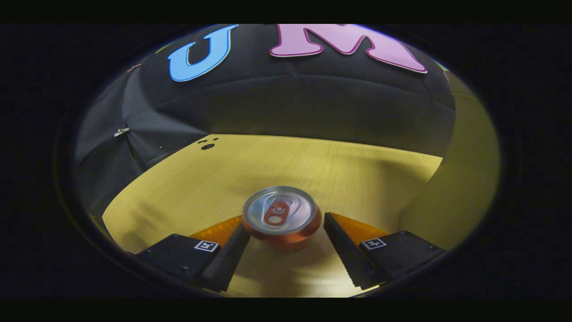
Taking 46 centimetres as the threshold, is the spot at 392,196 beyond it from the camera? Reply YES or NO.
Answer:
NO
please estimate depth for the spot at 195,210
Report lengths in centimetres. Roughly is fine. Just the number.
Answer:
20
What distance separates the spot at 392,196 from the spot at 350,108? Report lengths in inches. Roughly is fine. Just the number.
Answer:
11
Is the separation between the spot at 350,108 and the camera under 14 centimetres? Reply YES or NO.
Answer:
NO
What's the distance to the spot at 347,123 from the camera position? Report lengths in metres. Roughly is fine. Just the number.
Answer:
0.35
